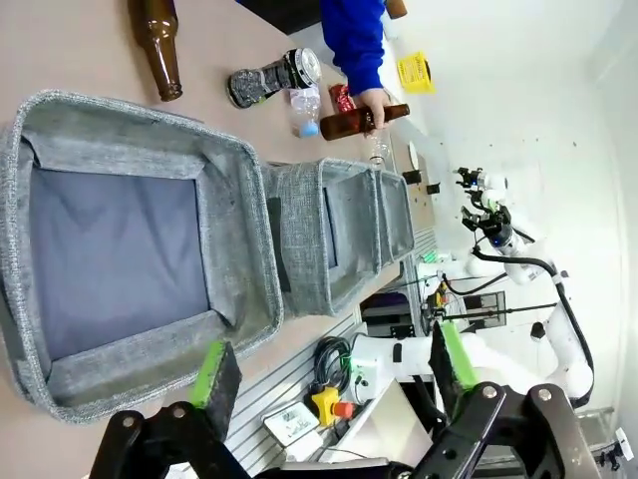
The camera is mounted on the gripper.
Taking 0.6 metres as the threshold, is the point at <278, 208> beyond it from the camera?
no
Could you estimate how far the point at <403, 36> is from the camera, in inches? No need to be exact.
~87 inches
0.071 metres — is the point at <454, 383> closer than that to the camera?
no
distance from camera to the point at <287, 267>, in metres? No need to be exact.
~0.48 metres
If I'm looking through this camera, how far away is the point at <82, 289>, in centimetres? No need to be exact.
~27 centimetres
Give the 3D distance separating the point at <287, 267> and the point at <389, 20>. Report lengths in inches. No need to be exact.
~65 inches
